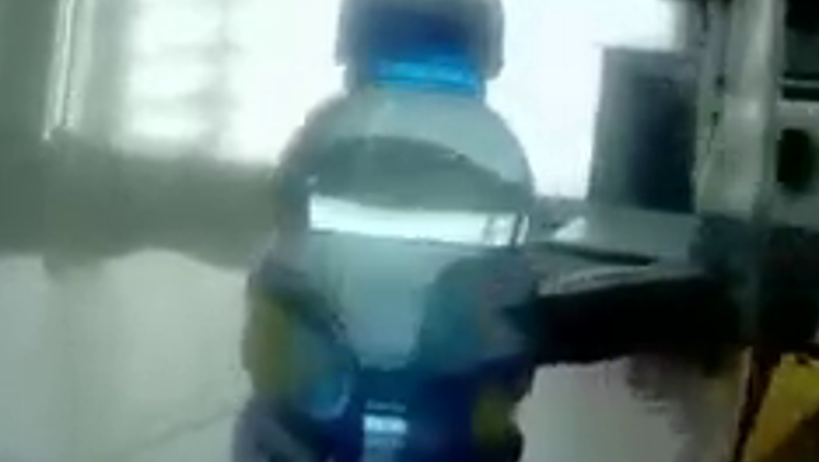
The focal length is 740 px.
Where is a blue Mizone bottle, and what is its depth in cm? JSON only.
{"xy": [386, 316], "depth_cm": 14.6}
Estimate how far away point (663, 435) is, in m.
0.553
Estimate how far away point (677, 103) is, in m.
0.990
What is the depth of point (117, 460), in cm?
41.4
